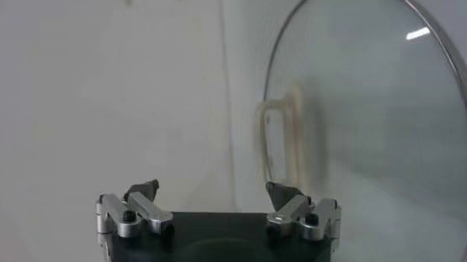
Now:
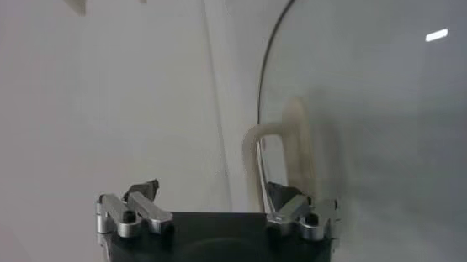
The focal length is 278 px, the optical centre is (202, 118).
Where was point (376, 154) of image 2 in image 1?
[351, 125]
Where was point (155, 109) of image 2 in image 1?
[171, 88]
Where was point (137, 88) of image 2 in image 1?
[157, 69]
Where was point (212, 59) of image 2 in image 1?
[225, 46]
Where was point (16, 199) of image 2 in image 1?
[46, 160]
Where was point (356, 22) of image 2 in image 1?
[345, 27]
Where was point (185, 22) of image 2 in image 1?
[203, 11]
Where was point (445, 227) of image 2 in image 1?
[389, 172]
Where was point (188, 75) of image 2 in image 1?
[202, 60]
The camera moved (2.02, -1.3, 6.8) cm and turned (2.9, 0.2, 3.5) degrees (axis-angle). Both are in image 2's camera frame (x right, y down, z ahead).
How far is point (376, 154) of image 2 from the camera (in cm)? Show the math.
Same point in image 1: (351, 125)
Lens distortion: small
Without the rotation = (351, 125) rotated by (-2.9, -0.2, -3.5) degrees = (351, 130)
Parallax in x = 351 - 376 = -25 px
Pixels from centre = 351 - 202 = 149 px
Depth = (focal length * move right - pixels from centre * move ahead) / parallax = (278 * 2.02 - 149 * 6.8) / (-25) = (561.56 - 1013.2) / (-25) = -451.64 / (-25) = 18.1 cm
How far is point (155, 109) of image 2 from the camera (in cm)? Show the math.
Same point in image 1: (171, 88)
Lens distortion: small
Without the rotation = (171, 88) rotated by (-2.9, -0.2, -3.5) degrees = (169, 104)
Parallax in x = 169 - 155 = 14 px
Pixels from centre = 169 - 202 = -33 px
Depth = (focal length * move right - pixels from centre * move ahead) / parallax = (278 * 2.02 - (-33) * 6.8) / 14 = (561.56 - (-224.4)) / 14 = 785.96 / 14 = 56.1 cm
